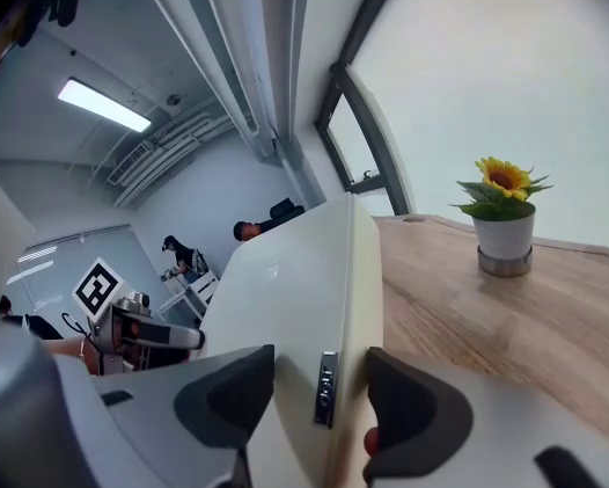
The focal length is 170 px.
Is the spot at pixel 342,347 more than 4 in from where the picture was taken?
No
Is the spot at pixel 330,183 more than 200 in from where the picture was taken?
No
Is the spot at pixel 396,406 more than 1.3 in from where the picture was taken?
Yes
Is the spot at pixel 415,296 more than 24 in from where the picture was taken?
No
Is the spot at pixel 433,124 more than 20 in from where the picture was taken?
Yes
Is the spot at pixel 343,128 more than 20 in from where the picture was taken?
Yes
